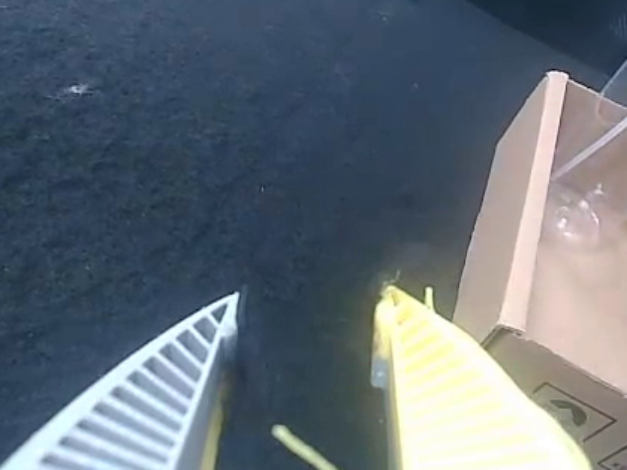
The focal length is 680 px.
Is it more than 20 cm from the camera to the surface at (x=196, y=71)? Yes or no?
Yes
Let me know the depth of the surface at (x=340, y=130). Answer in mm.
279 mm
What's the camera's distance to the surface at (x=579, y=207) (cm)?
28.1 cm
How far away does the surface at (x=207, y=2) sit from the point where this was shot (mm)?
300 mm
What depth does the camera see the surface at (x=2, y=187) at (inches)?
8.4 in
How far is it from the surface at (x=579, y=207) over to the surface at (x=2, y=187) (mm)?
218 mm
